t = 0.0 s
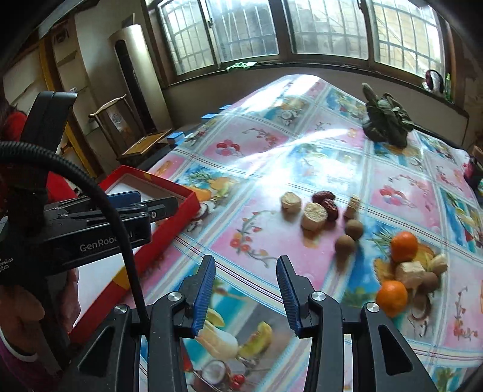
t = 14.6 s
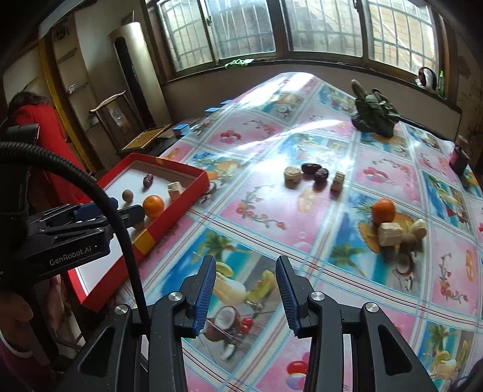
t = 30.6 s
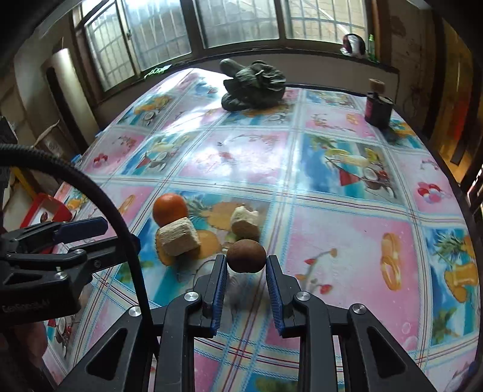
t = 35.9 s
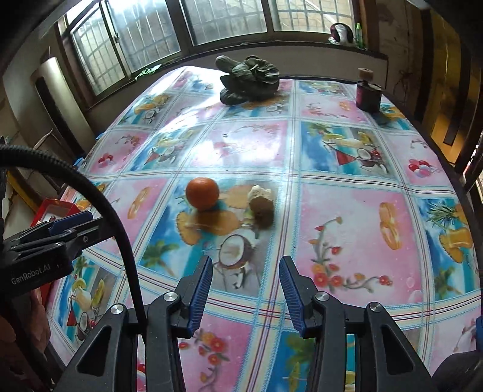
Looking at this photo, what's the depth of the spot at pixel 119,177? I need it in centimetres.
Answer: 28 cm
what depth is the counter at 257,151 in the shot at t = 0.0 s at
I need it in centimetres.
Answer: 33 cm
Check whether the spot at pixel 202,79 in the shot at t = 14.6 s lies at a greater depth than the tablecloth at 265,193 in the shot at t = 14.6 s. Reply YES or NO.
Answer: YES
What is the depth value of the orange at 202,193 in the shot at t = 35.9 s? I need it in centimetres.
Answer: 18 cm
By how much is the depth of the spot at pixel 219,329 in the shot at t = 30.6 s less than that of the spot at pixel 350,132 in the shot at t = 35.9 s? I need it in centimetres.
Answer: 12 cm
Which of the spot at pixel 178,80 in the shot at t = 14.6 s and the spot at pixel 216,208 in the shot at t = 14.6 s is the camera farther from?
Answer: the spot at pixel 178,80 in the shot at t = 14.6 s
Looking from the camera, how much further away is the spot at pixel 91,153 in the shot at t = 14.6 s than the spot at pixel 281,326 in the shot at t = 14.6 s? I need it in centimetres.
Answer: 124 cm
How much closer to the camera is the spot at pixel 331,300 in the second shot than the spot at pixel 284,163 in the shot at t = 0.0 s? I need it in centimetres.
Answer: 22 cm
